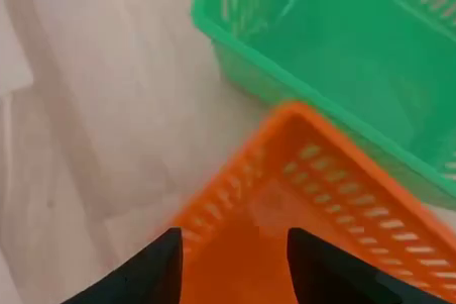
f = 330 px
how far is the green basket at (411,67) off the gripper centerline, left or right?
9.6 centimetres right
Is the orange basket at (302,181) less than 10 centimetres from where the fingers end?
yes
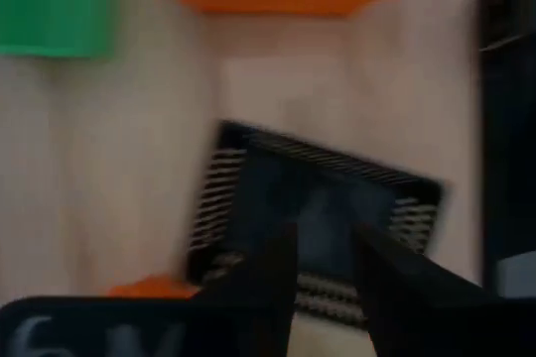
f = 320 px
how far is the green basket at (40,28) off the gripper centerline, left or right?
20.5 centimetres left
